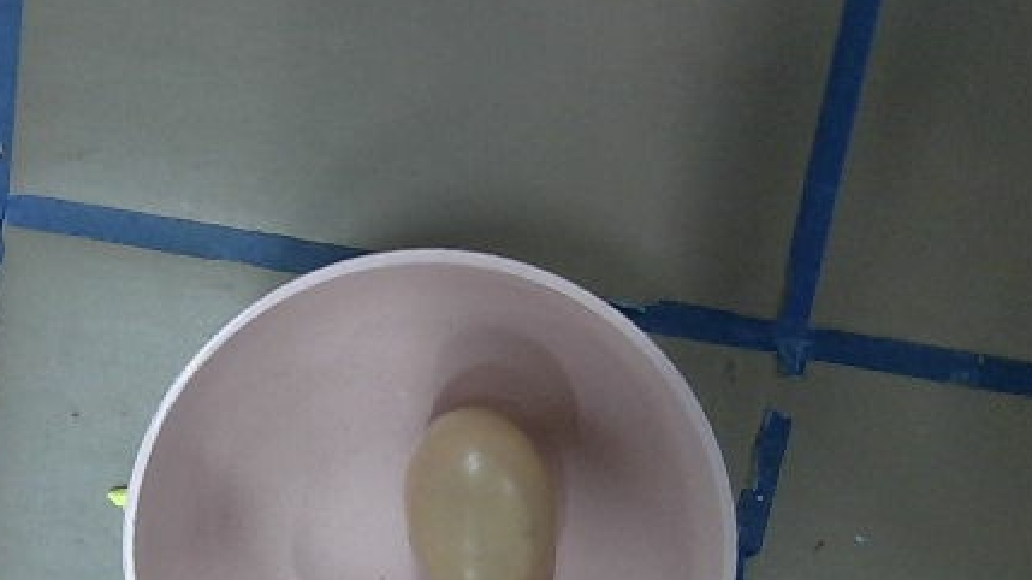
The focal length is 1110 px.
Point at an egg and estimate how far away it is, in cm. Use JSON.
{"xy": [479, 492], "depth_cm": 29.1}
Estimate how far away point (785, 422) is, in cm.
31.8
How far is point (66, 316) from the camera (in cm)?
31.8
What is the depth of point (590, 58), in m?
0.300
